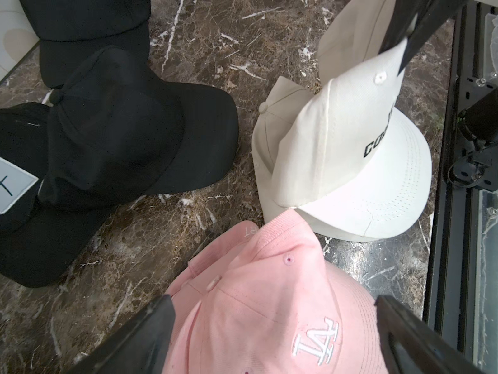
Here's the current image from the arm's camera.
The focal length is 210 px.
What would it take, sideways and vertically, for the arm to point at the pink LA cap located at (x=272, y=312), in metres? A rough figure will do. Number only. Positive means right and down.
+0.00, +0.05
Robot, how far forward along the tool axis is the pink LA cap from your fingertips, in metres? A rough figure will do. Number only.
0.03
